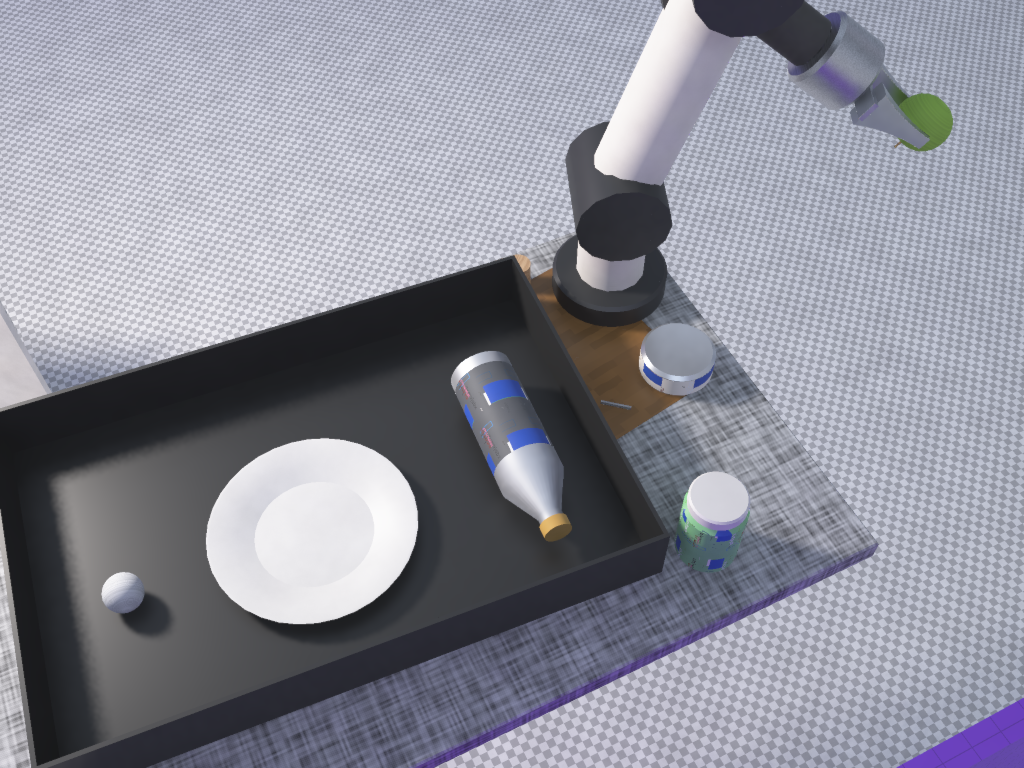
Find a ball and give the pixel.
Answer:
(123, 592)

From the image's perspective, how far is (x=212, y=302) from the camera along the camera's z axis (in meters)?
2.50

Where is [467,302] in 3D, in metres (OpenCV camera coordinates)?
(-0.053, -0.097, 1.303)

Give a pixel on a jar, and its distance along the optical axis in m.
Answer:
(712, 522), 1.036 m

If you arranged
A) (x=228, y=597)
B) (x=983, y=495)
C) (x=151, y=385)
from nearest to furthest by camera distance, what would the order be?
(x=228, y=597), (x=151, y=385), (x=983, y=495)

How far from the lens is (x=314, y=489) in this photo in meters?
1.17

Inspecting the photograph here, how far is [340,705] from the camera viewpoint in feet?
3.39

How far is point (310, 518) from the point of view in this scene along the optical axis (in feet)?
3.76

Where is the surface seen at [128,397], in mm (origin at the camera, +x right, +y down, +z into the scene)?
(-421, 15, 1204)

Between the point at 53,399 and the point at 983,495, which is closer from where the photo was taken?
the point at 53,399

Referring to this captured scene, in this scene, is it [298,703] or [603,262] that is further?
[603,262]

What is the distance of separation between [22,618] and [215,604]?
6.92 inches

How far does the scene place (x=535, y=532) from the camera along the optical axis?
1.14 metres

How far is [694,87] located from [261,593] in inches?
25.75

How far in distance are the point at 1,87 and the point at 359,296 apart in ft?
4.19

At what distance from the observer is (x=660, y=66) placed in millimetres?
1060

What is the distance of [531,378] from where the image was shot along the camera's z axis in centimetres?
125.9

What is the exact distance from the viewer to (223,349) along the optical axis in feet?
3.95

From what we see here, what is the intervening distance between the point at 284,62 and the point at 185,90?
0.28 metres
